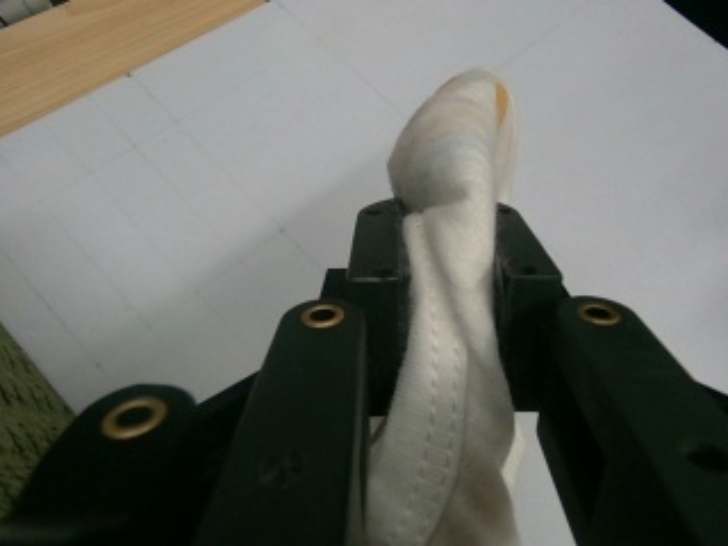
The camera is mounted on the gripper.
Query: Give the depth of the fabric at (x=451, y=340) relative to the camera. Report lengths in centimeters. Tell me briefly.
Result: The fabric at (x=451, y=340) has a depth from the camera of 8.5 cm.
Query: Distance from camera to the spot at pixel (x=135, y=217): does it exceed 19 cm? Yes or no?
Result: Yes
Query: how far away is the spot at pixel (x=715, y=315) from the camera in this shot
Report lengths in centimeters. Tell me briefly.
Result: The spot at pixel (x=715, y=315) is at a depth of 30.3 cm.
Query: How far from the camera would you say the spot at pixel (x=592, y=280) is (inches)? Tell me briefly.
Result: The spot at pixel (x=592, y=280) is at a depth of 12.0 in.
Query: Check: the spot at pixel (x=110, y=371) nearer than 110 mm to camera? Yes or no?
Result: No
